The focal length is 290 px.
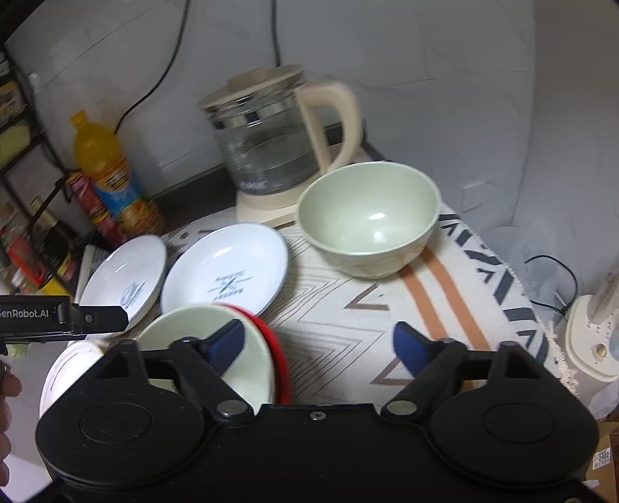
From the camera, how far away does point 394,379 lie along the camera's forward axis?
0.226 metres

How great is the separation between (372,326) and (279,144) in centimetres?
23.1

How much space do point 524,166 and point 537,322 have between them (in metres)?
0.730

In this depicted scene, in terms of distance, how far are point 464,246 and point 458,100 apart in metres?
0.431

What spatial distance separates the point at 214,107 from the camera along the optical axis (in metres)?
0.291

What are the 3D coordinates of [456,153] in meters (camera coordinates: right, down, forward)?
(0.335, -0.253, 0.621)

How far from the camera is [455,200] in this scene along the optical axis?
0.725 metres

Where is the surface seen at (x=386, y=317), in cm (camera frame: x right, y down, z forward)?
(6.4, 5.8, 26.7)

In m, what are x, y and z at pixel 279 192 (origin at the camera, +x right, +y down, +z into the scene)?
(-0.051, -0.084, 0.367)

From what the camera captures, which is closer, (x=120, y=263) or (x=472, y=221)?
(x=120, y=263)

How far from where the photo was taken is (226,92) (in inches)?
11.88

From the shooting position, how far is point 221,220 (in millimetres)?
442

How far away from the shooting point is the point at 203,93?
40.6 cm

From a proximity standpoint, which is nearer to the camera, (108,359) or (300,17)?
(108,359)

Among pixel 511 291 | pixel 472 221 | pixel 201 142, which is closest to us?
pixel 511 291

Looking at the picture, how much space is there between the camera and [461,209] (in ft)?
2.480

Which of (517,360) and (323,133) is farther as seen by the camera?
(323,133)

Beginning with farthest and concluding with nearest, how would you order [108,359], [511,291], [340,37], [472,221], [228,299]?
1. [472,221]
2. [340,37]
3. [228,299]
4. [511,291]
5. [108,359]

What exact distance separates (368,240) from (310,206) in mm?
79

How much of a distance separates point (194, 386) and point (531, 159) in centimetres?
95.5

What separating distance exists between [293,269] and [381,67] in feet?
1.337

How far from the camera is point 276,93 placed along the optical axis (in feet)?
0.940

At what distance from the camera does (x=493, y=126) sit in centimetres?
58.4
